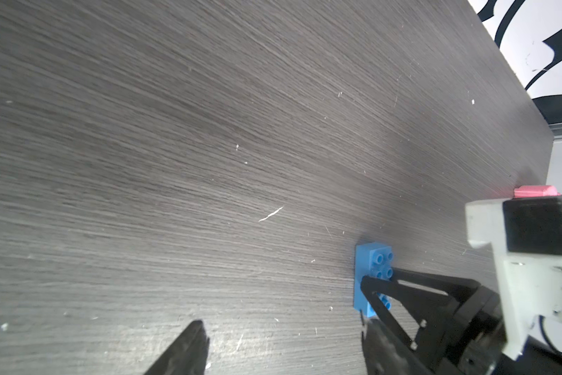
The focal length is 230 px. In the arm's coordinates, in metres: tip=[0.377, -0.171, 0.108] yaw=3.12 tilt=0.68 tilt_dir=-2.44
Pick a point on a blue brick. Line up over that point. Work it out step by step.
Blue brick: at (373, 254)
Where the gripper would land: (218, 270)
Offset right in the picture ≈ 0.144 m
Offset up in the picture ≈ -0.003 m
Picture right, in the arm's axes = (cos(yaw), sin(yaw)) = (cos(3.12), sin(3.12)) = (-1.000, 0.022)
Picture up, in the arm's axes = (-sin(yaw), cos(yaw)) = (-0.022, -1.000)
Move = offset right × picture right + offset up × picture up = 0.144 × (-1.000, 0.022) + (-0.003) × (-0.022, -1.000) = (-0.144, 0.006) m
Target = tip + move = (0.377, -0.171) + (-0.144, 0.006) = (0.233, -0.165) m
Length of the move = √((-0.144)² + 0.006²) = 0.144 m
Already lined up (within 0.02 m)? 0.144 ≥ 0.02, so no
